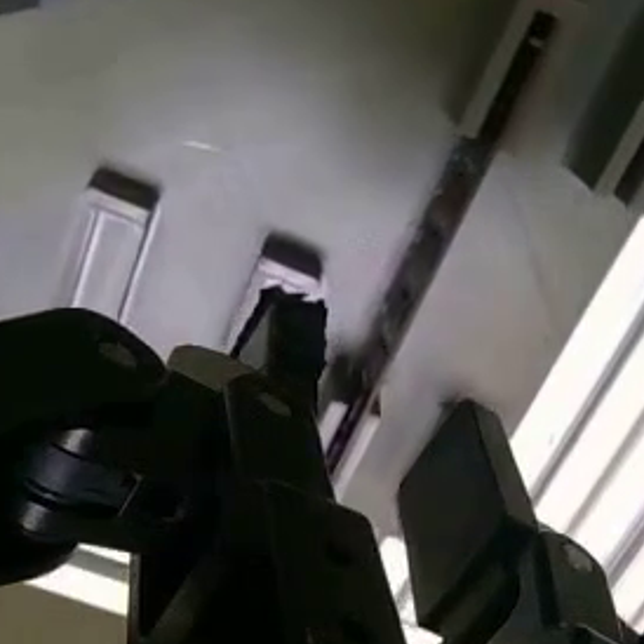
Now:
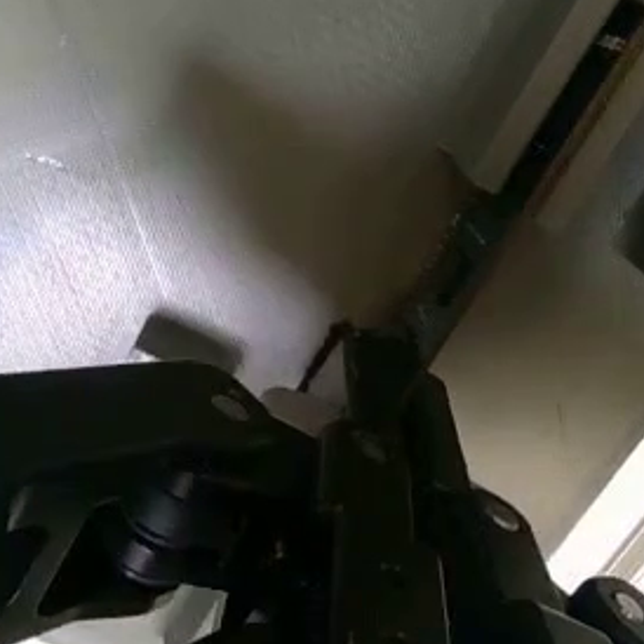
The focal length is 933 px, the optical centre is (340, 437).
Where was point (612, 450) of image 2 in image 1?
[580, 298]
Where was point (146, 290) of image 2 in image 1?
[263, 220]
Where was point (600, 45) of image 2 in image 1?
[529, 44]
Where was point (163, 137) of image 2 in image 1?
[268, 123]
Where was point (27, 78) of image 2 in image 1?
[184, 96]
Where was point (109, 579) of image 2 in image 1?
on the gripper
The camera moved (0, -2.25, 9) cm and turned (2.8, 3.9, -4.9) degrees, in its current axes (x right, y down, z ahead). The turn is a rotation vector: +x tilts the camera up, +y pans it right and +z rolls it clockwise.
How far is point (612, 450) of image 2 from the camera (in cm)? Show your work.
In image 1: (580, 298)
Lens distortion: small
With the camera's turn undone = (580, 298) rotated by (-2.8, -3.9, 4.9) degrees = (521, 364)
Parallax in x = 521 - 612 = -91 px
Pixels from centre = 521 - 340 = 181 px
Depth = (focal length * move right - pixels from centre * move ahead) / parallax = (933 * 0 - 181 * 9) / (-91) = (0 - 1629) / (-91) = -1629 / (-91) = 17.9 cm
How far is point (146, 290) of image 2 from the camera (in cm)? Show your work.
In image 1: (263, 220)
Lens distortion: small
With the camera's turn undone = (263, 220) rotated by (-2.8, -3.9, 4.9) degrees = (217, 258)
Parallax in x = 217 - 146 = 71 px
Pixels from centre = 217 - 340 = -123 px
Depth = (focal length * move right - pixels from centre * move ahead) / parallax = (933 * 0 - (-123) * 9) / 71 = (0 - (-1107)) / 71 = 1107 / 71 = 15.6 cm
